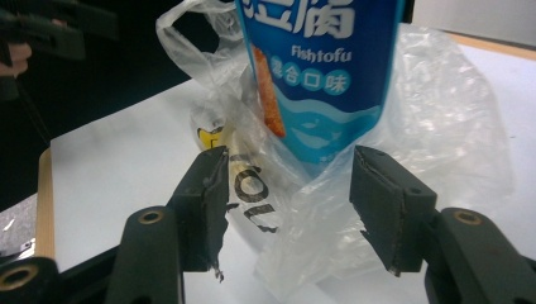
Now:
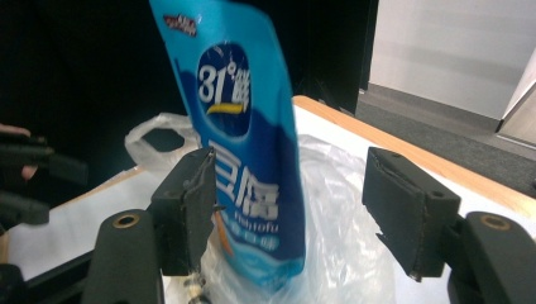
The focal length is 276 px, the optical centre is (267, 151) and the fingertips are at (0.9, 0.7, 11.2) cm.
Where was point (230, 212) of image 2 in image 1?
[285, 50]
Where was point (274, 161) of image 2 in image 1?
out of view
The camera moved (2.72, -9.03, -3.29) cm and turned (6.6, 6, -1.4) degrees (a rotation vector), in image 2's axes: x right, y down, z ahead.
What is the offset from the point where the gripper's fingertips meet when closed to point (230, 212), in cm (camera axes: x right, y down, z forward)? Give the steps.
Match in image 1: (285, 50)
Lens distortion: small
Corrected for the turn = (285, 50) rotated by (-6.6, -6, 1.4) degrees = (258, 85)
Parallax in y = 85 − 212 = -127 px
Pixels from centre = 85 − 151 = -66 px
Depth = (focal length × move down − pixels from centre × move ahead) / parallax = (276 × (-9.03) − (-66) × (-3.29)) / (-127) = (-2492.28 − 217.14) / (-127) = -2709.42 / (-127) = 21.3 cm
Right of the camera = (x − centre x) × depth / focal length = (230 − 267) × 21.3 / 276 = -2.9 cm
Down from the camera = (y − centre y) × depth / focal length = (212 − 151) × 21.3 / 276 = 4.7 cm
Offset = (right, down, depth) − fingertips = (-2.9, 4.7, 21.3) − (0.9, 0.7, 11.2) = (-3.8, 4.0, 10.1) cm
Between the fingers? no
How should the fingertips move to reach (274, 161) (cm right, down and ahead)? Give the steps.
Match in image 1: out of view, so can't triangulate
Estimated depth ≈ 17.8 cm
Right of the camera = (x − centre x) × depth / focal length = (274 − 267) × 17.8 / 276 = 0.5 cm
Down from the camera = (y − centre y) × depth / focal length = (161 − 151) × 17.8 / 276 = 0.6 cm
Offset = (right, down, depth) − fingertips = (0.5, 0.6, 17.8) − (0.9, 0.7, 11.2) = (-0.4, -0.1, 6.6) cm
Between the fingers? no
